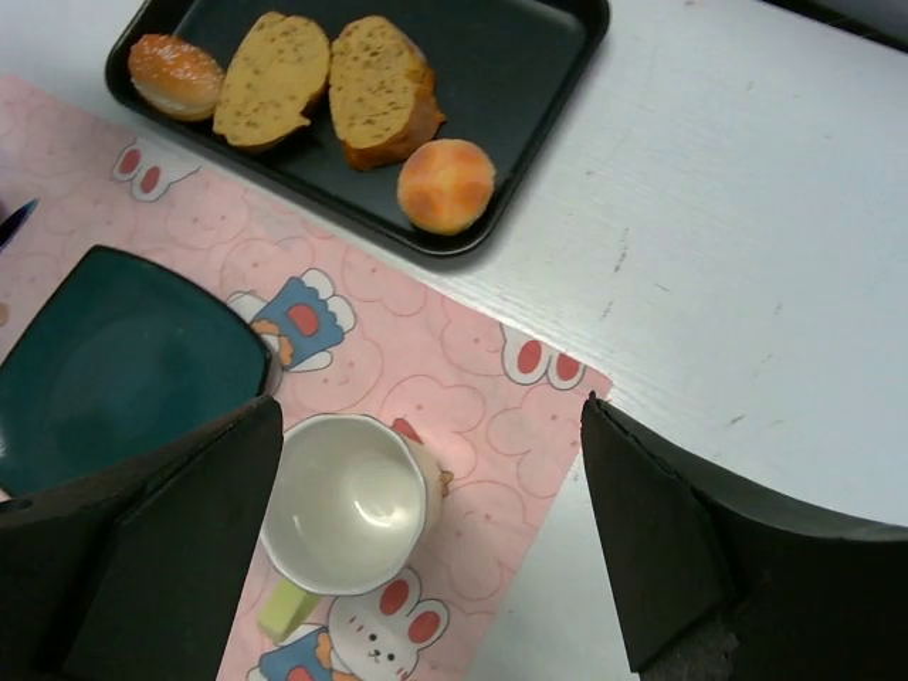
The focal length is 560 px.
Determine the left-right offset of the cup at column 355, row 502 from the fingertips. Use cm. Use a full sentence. To line the gripper up with the cup at column 355, row 502, it needs to move 5.7 centimetres left.
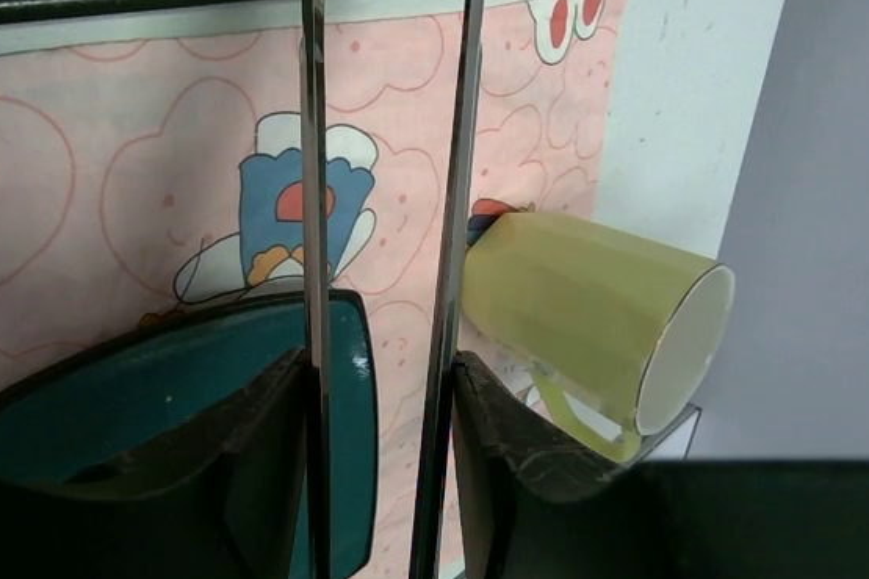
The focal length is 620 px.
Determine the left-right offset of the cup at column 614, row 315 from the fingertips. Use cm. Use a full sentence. To line the gripper up with the cup at column 614, row 315, it needs to move 9.2 centimetres right.
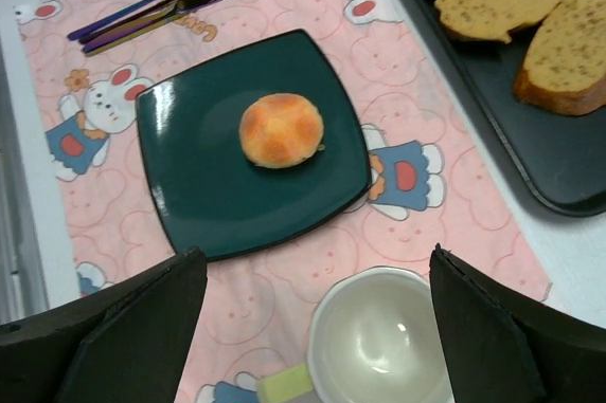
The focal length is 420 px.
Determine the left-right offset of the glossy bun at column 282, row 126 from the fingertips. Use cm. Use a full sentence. To line the gripper up with the glossy bun at column 282, row 126, it needs to move 3.6 centimetres left.
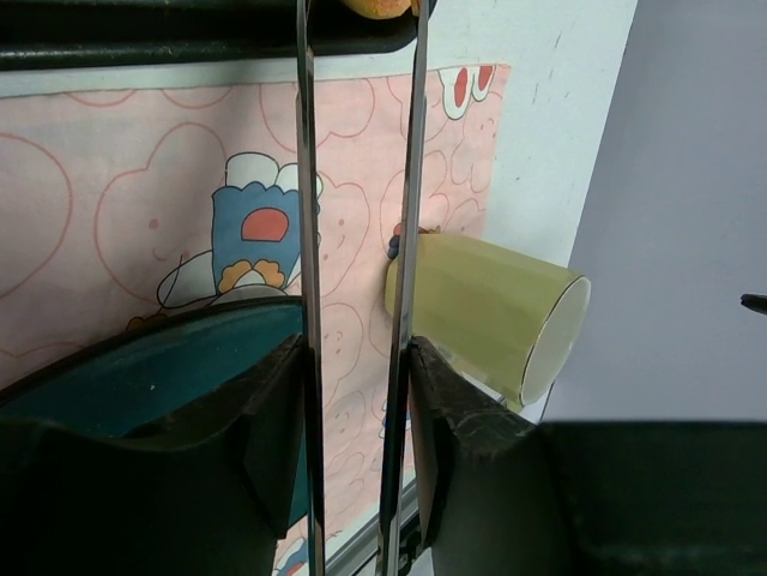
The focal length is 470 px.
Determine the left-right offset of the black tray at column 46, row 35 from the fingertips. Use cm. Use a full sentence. To line the gripper up with the black tray at column 46, row 35, it needs to move 8.4 centimetres left.
